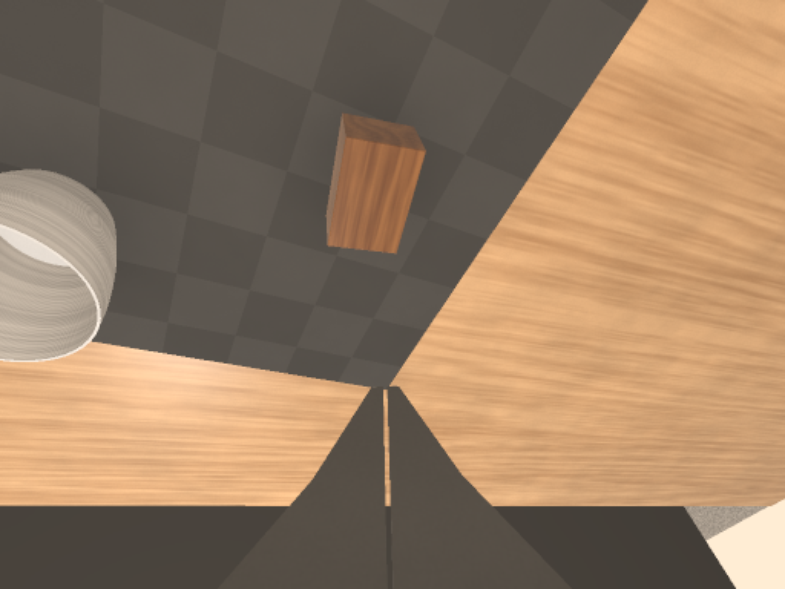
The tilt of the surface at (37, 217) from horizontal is 84°.
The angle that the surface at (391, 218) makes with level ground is 0°.
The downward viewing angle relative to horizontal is 48°.
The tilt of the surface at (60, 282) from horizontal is 73°.
